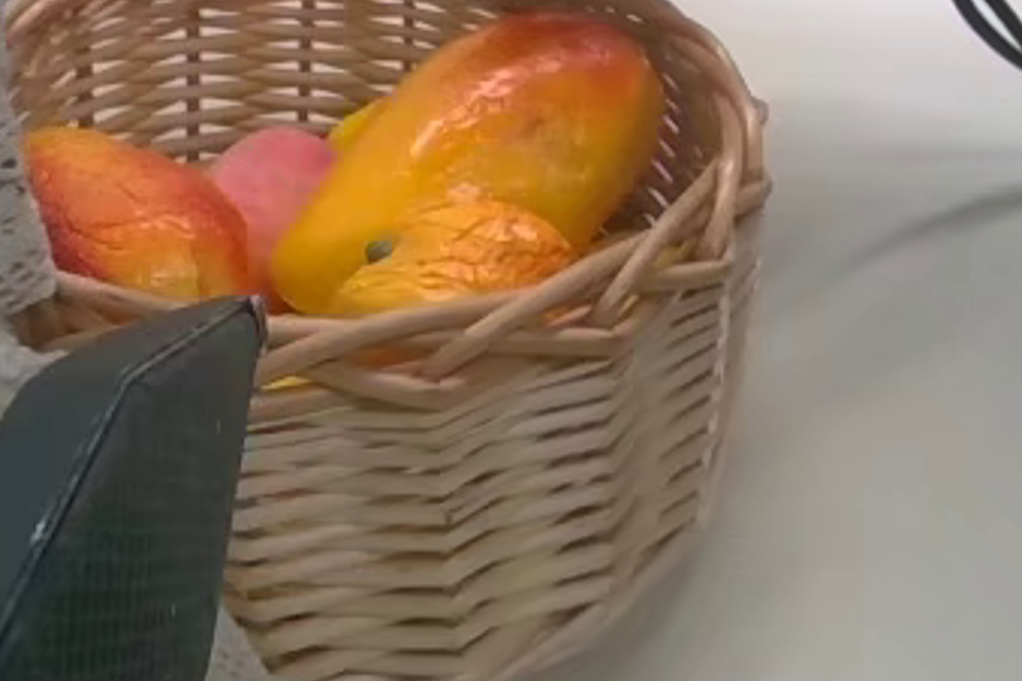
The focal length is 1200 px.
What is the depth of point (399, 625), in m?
0.219
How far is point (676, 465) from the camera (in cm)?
24.9
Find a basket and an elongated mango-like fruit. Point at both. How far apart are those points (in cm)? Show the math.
Basket: at (471, 474), depth ≈ 20.6 cm
Elongated mango-like fruit: at (532, 112), depth ≈ 27.6 cm
Gap in the image plane ≈ 7.1 cm
Depth gap = 27.6 - 20.6 = 7.0 cm
Straight-line distance = √(gap in the image plane² + depth gap²) = √(7.1² + 7.0²) = 10.0 cm
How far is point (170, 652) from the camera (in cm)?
7.8
